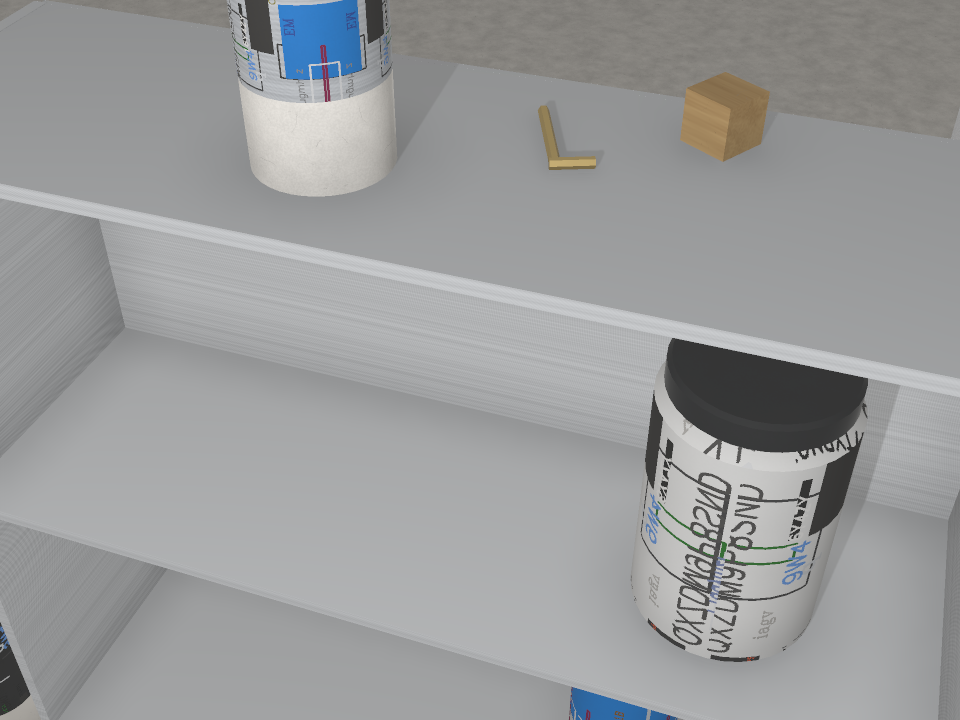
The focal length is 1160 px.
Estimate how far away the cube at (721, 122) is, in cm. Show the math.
True size: about 3.6 cm
Edges: (716, 158), (730, 74)
Size in pixels = sqrt((730 - 716)^2 + (158 - 74)^2) = 85 px
Distance = focal length * true size / size in pixels = 1160 * 3.6 / 85 = 49.1 cm
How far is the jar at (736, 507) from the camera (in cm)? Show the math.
True size: about 8.3 cm
Edges: (642, 488), (836, 528)
Size in pixels = sqrt((836 - 642)^2 + (528 - 488)^2) = 198 px
Distance = focal length * true size / size in pixels = 1160 * 8.3 / 198 = 48.6 cm
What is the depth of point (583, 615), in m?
0.56
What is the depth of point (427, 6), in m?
4.47
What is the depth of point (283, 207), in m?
0.45
